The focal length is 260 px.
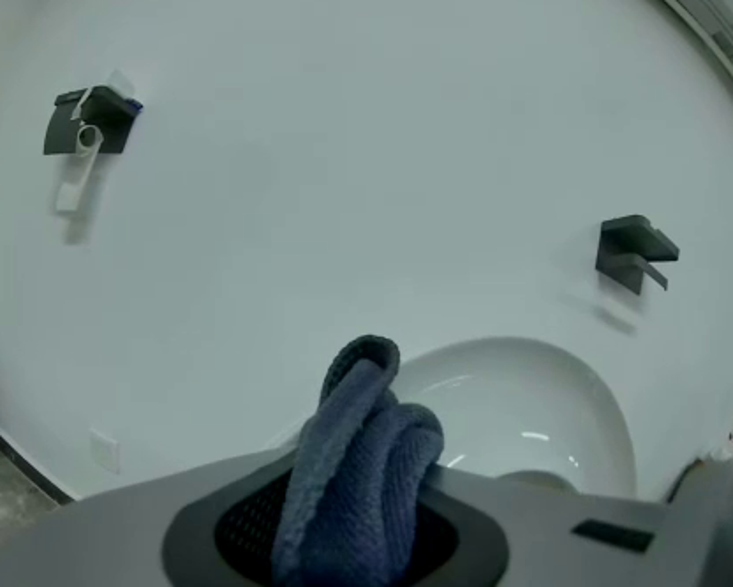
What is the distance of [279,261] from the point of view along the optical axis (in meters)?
0.396

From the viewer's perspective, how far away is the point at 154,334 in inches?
14.77

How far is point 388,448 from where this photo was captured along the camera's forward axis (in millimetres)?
76

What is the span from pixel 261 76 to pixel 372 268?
405 millimetres

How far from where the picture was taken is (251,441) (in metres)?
0.390

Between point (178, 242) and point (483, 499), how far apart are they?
19.50 inches

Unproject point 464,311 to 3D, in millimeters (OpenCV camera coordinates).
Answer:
(159, 27, 424)

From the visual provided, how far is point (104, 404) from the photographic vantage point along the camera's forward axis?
0.359 m

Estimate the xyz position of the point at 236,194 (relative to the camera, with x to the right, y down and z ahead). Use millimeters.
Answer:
(-205, -165, 389)

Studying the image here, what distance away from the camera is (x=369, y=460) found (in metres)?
0.071

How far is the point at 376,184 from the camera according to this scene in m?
0.410

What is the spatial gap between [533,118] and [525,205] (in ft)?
0.613

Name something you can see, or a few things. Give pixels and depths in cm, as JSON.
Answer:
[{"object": "blue cloth", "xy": [360, 468], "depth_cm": 7.0}]

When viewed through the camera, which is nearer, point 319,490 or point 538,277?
point 319,490

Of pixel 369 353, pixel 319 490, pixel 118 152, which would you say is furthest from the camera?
pixel 118 152

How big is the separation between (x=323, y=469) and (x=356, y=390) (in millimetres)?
28

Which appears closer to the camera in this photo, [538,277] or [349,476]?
[349,476]

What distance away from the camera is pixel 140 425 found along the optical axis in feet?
1.206
